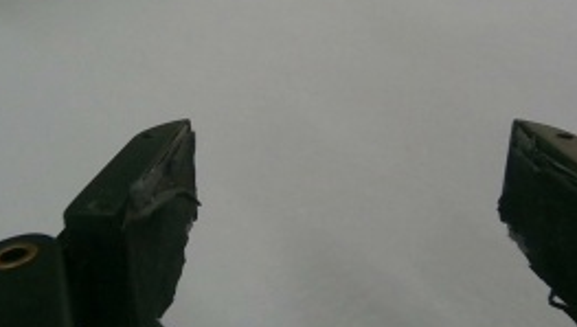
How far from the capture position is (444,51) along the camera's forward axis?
8.28 inches

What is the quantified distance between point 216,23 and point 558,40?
0.530 feet

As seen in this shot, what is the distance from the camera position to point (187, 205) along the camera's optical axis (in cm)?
9.5

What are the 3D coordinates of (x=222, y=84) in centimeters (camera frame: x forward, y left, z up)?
(22.0, 3.0, 3.7)

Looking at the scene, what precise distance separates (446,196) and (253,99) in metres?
0.092

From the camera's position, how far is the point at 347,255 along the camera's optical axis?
0.581ft

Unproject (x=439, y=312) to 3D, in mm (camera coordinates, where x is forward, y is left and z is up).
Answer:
(164, -52, -50)

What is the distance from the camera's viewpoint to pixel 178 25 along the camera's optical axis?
0.789 feet

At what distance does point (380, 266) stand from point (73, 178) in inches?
5.25

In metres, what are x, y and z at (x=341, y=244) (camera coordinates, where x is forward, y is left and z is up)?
(0.179, -0.020, -0.030)

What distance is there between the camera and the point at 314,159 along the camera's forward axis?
19.6 centimetres

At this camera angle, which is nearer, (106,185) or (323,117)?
(106,185)

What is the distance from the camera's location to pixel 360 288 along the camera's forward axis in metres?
0.171

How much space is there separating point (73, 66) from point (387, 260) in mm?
176

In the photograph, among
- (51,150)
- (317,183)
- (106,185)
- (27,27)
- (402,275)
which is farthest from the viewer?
(27,27)

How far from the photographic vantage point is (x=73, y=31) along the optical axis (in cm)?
24.8

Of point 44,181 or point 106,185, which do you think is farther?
point 44,181

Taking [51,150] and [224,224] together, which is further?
[51,150]

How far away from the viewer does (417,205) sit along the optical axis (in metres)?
0.181

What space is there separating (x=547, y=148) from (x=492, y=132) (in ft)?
0.370

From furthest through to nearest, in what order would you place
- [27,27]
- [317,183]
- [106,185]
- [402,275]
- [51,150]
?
[27,27]
[51,150]
[317,183]
[402,275]
[106,185]

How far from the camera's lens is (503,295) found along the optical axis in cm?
16.3

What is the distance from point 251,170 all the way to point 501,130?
0.103 m
